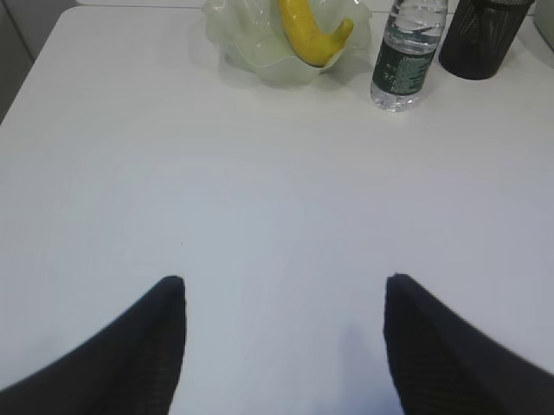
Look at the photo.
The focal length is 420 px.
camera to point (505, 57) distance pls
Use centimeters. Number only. 60.2
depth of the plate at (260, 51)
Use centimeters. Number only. 58.0
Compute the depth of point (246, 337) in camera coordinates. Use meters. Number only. 0.340
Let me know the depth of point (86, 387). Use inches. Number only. 2.7
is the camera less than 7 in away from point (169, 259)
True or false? false
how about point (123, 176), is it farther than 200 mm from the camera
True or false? true
